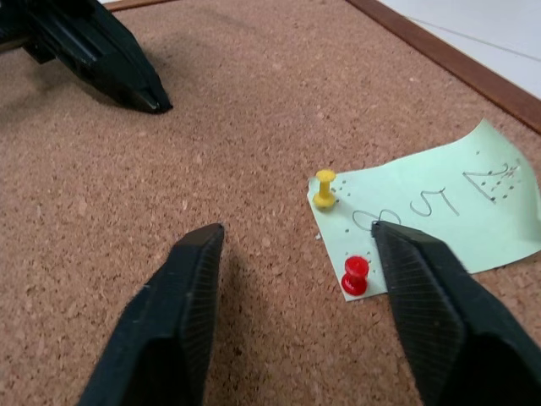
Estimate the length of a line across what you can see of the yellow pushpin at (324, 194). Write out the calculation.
Physical size: about 1.4 cm
Endpoints: (324, 169), (324, 209)
Apparent size = 209 - 169 = 40 px
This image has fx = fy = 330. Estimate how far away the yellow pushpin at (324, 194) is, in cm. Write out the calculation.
Depth = focal length * physical size / apparent size = 330 * 1.4 / 40 = 11.5 cm
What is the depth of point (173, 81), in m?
0.185
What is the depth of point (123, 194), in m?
0.131
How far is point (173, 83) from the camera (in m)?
0.184
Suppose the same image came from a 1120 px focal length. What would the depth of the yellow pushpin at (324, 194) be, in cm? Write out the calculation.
Depth = focal length * physical size / apparent size = 1120 * 1.4 / 40 = 39.2 cm
